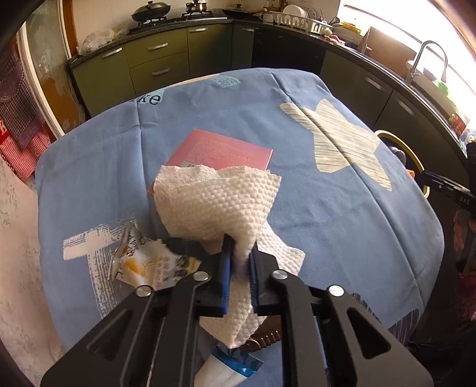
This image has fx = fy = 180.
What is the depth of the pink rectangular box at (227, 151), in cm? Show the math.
True size ≈ 7.7 cm
Edges: (178, 147), (271, 156)
Size in pixels = √((271 − 178)² + (156 − 147)²) = 93 px
Depth = focal length × true size ÷ size in pixels = 180 × 7.7 ÷ 93 = 14.9 cm
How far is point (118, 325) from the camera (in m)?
0.044
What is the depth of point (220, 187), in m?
0.110
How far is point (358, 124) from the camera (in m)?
0.292
